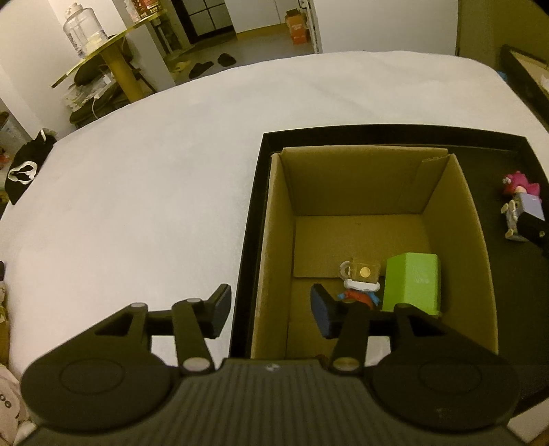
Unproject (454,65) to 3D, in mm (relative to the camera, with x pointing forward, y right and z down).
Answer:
(388, 429, -387)

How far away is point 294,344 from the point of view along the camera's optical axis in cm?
20.0

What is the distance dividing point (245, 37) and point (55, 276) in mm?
2547

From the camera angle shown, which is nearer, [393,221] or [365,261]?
[365,261]

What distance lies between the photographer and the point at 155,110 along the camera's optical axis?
53.5cm

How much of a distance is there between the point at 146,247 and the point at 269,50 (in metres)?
1.917

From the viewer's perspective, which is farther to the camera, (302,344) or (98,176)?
(98,176)

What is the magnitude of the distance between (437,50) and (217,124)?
1.511 m

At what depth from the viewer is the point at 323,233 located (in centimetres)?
24.3

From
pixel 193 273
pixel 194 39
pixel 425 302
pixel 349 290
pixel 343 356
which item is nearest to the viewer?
pixel 343 356

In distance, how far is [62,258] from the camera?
0.353 meters

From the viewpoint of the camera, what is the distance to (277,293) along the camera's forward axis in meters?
0.171

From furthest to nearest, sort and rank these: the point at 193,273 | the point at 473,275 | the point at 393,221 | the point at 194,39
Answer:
the point at 194,39 → the point at 193,273 → the point at 393,221 → the point at 473,275

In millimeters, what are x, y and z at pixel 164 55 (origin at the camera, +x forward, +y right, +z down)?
(2175, -1185, -1936)

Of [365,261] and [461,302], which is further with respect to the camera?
[365,261]

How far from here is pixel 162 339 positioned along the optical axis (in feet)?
0.780

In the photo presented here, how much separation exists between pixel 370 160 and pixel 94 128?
0.842m

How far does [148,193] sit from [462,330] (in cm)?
42.5

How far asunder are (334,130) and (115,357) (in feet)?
0.996

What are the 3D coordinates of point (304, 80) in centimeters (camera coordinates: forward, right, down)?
(43.6, 6.5, -29.1)

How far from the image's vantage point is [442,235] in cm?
18.3

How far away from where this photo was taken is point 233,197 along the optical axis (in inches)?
12.39

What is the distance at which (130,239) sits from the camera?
1.066ft
